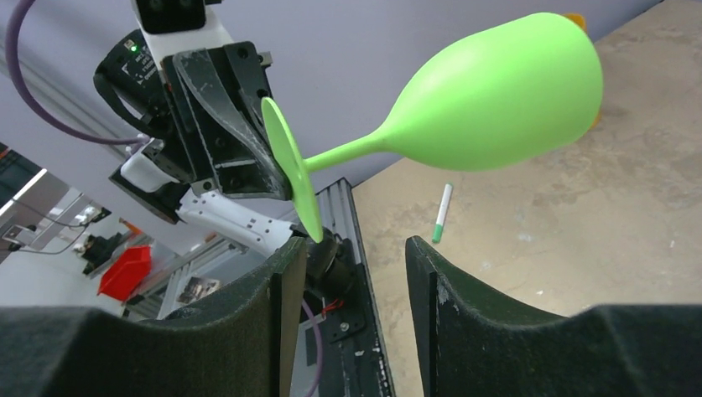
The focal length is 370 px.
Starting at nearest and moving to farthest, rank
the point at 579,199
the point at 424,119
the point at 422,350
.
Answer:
1. the point at 422,350
2. the point at 424,119
3. the point at 579,199

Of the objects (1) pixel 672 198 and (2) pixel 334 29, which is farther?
(2) pixel 334 29

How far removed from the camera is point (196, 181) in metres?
0.27

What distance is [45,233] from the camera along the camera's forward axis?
100.7cm

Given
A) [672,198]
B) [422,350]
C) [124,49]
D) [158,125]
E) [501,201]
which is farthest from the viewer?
[501,201]

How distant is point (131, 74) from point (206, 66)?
0.10 metres

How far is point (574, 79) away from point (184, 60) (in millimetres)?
225

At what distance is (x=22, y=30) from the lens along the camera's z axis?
1.975 feet

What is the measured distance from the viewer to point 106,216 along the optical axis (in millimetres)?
1516

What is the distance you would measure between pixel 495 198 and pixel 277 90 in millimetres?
442

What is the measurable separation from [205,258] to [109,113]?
45.9cm

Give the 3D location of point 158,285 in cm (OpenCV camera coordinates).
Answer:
(-60.3, 27.2, 114.0)

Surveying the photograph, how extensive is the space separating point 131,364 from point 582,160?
2.041ft

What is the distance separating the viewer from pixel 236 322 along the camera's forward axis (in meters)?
0.07

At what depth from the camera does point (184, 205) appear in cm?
58.4

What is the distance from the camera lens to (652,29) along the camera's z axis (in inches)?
24.32

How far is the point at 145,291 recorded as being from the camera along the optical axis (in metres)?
1.16

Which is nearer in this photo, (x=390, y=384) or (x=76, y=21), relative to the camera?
(x=390, y=384)

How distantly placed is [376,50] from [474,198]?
326 millimetres

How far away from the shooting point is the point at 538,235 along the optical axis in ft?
1.63

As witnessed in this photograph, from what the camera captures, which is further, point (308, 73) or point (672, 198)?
point (308, 73)

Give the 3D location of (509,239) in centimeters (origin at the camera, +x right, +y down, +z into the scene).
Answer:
(23.0, 6.0, 52.0)

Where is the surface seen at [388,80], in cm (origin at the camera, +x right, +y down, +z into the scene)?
(7.4, -23.1, 71.6)
